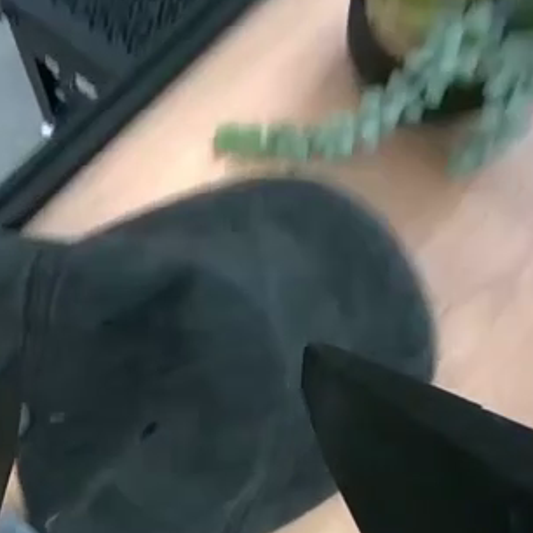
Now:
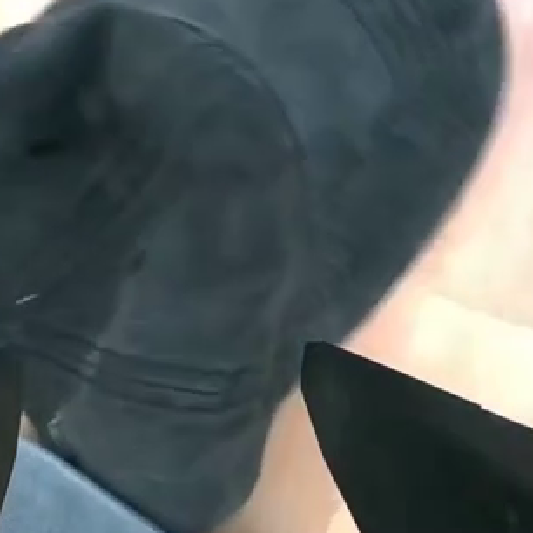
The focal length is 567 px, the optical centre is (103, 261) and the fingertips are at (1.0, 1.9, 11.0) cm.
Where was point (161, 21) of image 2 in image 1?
[226, 289]
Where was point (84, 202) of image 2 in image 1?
[122, 367]
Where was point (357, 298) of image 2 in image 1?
[290, 505]
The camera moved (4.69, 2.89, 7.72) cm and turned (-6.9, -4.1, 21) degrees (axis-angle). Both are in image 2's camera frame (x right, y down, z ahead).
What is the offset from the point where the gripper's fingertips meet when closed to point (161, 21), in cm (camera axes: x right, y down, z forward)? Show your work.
Same point in image 1: (226, 289)
Lens distortion: small
Without the rotation = (226, 289) rotated by (6.9, 4.1, -21) degrees = (259, 167)
Disparity in y = 167 - 21 = 146 px
Pixels from centre = 167 - 261 = -94 px
Depth = (focal length · move down - pixels from centre · move ahead) / disparity = (567 · 2.89 - (-94) · 7.72) / 146 = (1638.63 - (-725.68)) / 146 = 2364.31 / 146 = 16.2 cm
Right of the camera = (x - centre x) · depth / focal length = (161 - 103) · 16.2 / 567 = 1.7 cm
Down from the camera = (y - centre y) · depth / focal length = (21 - 261) · 16.2 / 567 = -6.9 cm
Offset = (right, down, depth) - fingertips = (1.7, -6.9, 16.2) - (1.0, 1.9, 11.0) = (0.7, -8.8, 5.2) cm
If I closed now, would that point be between the fingertips? no
